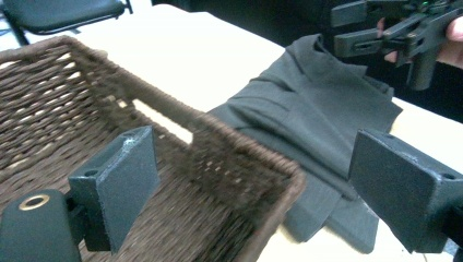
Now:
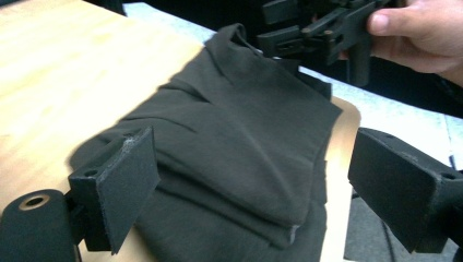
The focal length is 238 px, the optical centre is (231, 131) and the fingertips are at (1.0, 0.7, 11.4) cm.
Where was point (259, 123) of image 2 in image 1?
[332, 112]
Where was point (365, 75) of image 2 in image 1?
[427, 80]
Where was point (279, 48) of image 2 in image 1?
[356, 48]
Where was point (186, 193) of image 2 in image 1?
[284, 151]
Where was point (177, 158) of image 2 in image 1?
[281, 123]
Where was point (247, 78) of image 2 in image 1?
[323, 77]
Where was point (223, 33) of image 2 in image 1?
[305, 40]
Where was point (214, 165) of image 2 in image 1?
[305, 133]
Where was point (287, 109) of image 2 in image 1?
[355, 104]
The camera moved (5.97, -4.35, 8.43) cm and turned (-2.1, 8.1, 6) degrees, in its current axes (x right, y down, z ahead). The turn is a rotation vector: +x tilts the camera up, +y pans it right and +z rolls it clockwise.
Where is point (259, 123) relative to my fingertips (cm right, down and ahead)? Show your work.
In image 1: (332, 112)
Lens distortion: small
With the camera's turn undone = (332, 112) rotated by (2.1, -8.1, -6) degrees = (292, 96)
Disparity in x = 292 - 259 = 33 px
Pixels from centre = 292 - 231 = 61 px
Depth = (focal length · move right - pixels from centre · move ahead) / disparity = (238 · 5.97 - 61 · 8.43) / 33 = (1420.86 - 514.23) / 33 = 906.63 / 33 = 27.5 cm
Right of the camera = (x - centre x) · depth / focal length = (259 - 231) · 27.5 / 238 = 3.2 cm
Down from the camera = (y - centre y) · depth / focal length = (123 - 131) · 27.5 / 238 = -0.9 cm
From the fingertips = (right, down, depth) - fingertips = (3.2, -0.9, 27.5) - (1.0, 0.7, 11.4) = (2.2, -1.6, 16.1) cm
Would the fingertips close on that exact spot? no
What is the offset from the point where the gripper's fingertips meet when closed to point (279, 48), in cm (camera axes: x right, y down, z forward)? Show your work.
In image 1: (356, 48)
Lens distortion: small, but there's too little parallax to triangulate reliably
Depth ≈ 23.4 cm
Right of the camera = (x - centre x) · depth / focal length = (279 - 231) · 23.4 / 238 = 4.7 cm
Down from the camera = (y - centre y) · depth / focal length = (48 - 131) · 23.4 / 238 = -8.2 cm
From the fingertips = (right, down, depth) - fingertips = (4.7, -8.2, 23.4) - (1.0, 0.7, 11.4) = (3.7, -8.9, 12.0) cm
Would the fingertips close on that exact spot? no
